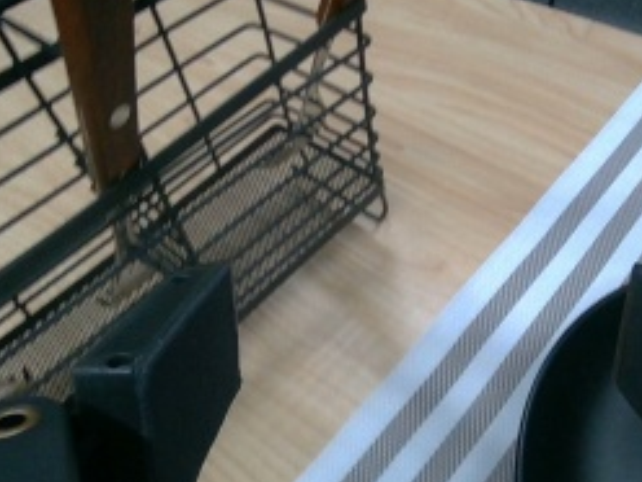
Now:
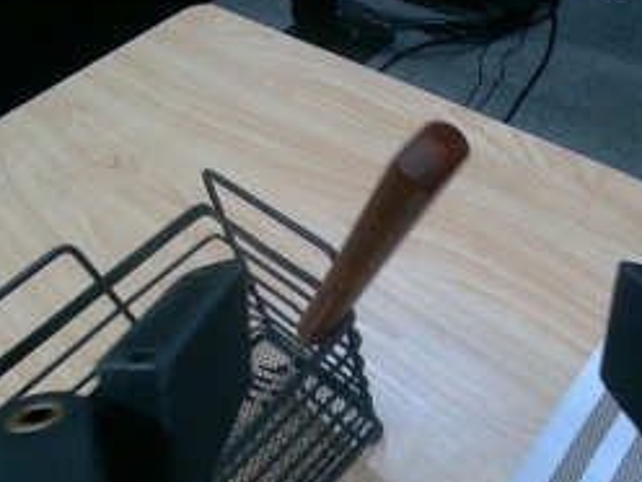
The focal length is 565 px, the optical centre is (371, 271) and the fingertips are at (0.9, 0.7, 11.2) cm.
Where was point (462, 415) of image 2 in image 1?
[459, 201]
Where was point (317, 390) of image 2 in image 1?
[315, 166]
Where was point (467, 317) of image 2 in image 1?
[463, 132]
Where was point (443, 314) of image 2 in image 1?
[442, 131]
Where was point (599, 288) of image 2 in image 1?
[584, 110]
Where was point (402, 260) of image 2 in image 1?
[404, 93]
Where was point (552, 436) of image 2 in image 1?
[541, 214]
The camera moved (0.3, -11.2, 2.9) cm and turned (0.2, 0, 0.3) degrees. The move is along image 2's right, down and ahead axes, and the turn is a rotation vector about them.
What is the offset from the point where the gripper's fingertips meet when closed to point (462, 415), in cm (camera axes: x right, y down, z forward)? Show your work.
Same point in image 1: (459, 201)
Lens distortion: small
With the camera's turn undone = (459, 201) rotated by (-0.2, 0, -0.3) degrees = (459, 203)
Disparity in y = 203 - 415 = -212 px
Pixels from centre = 203 - 271 = -68 px
Depth = (focal length * move down - pixels from centre * move ahead) / disparity = (565 * (-11.2) - (-68) * 2.9) / (-212) = (-6328 - (-197.2)) / (-212) = -6130.8 / (-212) = 28.9 cm
Right of the camera = (x - centre x) * depth / focal length = (462 - 371) * 28.9 / 565 = 4.7 cm
Down from the camera = (y - centre y) * depth / focal length = (415 - 271) * 28.9 / 565 = 7.4 cm
Offset = (right, down, depth) - fingertips = (4.7, 7.4, 28.9) - (0.9, 0.7, 11.2) = (3.8, 6.7, 17.7) cm
Between the fingers? no
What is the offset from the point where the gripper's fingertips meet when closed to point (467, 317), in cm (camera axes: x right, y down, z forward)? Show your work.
Same point in image 1: (463, 132)
Lens distortion: small
With the camera's turn undone = (463, 132) rotated by (-0.2, 0, -0.3) degrees = (462, 134)
Disparity in y = 134 - 317 = -183 px
Pixels from centre = 134 - 271 = -137 px
Depth = (focal length * move down - pixels from centre * move ahead) / disparity = (565 * (-11.2) - (-137) * 2.9) / (-183) = (-6328 - (-397.3)) / (-183) = -5930.7 / (-183) = 32.4 cm
Right of the camera = (x - centre x) * depth / focal length = (467 - 371) * 32.4 / 565 = 5.5 cm
Down from the camera = (y - centre y) * depth / focal length = (317 - 271) * 32.4 / 565 = 2.6 cm
Offset = (right, down, depth) - fingertips = (5.5, 2.6, 32.4) - (0.9, 0.7, 11.2) = (4.6, 1.9, 21.2) cm
Between the fingers? no
